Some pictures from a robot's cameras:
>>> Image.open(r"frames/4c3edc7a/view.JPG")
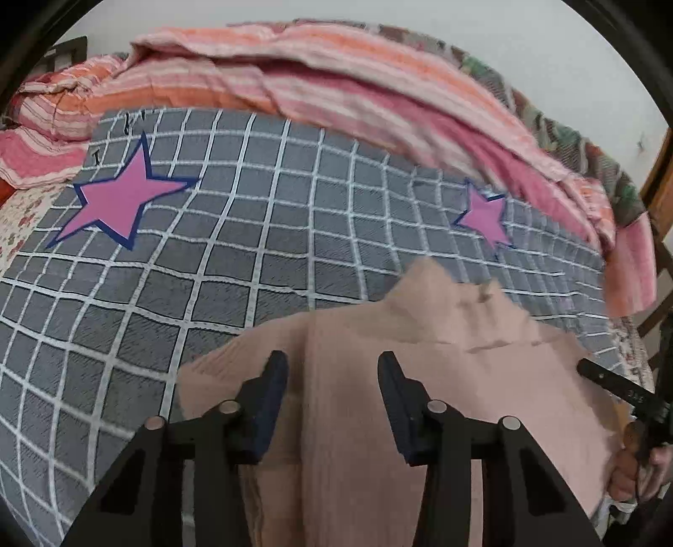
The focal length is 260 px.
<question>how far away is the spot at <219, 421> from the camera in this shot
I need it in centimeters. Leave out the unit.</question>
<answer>6.8</answer>
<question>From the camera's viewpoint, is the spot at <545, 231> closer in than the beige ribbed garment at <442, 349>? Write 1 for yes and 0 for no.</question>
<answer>0</answer>
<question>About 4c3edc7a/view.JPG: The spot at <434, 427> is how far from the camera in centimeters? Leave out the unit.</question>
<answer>7.0</answer>
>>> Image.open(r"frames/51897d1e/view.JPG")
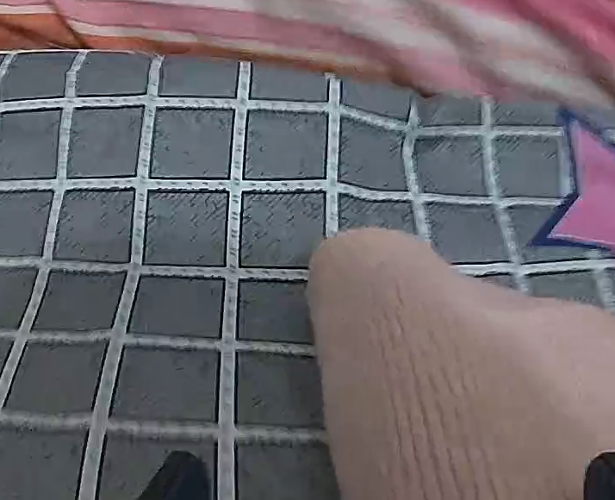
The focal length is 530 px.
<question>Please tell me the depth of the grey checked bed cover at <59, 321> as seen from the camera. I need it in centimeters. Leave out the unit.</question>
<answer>19.5</answer>
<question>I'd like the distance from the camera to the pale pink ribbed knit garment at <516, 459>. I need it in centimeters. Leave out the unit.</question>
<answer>10.8</answer>
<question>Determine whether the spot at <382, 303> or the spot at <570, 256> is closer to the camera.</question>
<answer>spot at <382, 303></answer>
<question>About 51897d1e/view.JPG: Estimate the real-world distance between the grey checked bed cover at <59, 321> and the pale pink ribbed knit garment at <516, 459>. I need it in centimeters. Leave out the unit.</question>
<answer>17.2</answer>
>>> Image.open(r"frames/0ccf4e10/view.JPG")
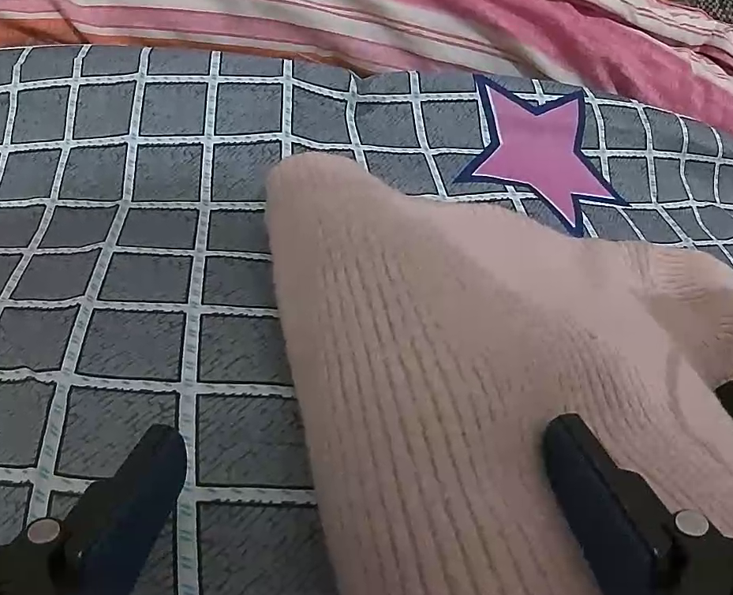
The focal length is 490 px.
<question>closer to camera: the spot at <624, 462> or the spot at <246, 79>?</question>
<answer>spot at <624, 462></answer>
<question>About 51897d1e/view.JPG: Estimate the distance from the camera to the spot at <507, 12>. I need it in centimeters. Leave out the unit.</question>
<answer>24.8</answer>
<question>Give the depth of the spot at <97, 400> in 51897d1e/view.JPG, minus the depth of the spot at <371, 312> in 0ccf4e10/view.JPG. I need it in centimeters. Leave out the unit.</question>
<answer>3.1</answer>
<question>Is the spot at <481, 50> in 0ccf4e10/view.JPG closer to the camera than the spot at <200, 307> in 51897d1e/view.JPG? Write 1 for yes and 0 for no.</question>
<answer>0</answer>
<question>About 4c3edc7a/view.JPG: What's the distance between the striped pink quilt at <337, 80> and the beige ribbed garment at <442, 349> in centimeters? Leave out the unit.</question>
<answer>32.4</answer>
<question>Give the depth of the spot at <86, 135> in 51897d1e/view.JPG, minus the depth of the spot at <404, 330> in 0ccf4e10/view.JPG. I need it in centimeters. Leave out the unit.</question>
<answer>10.1</answer>
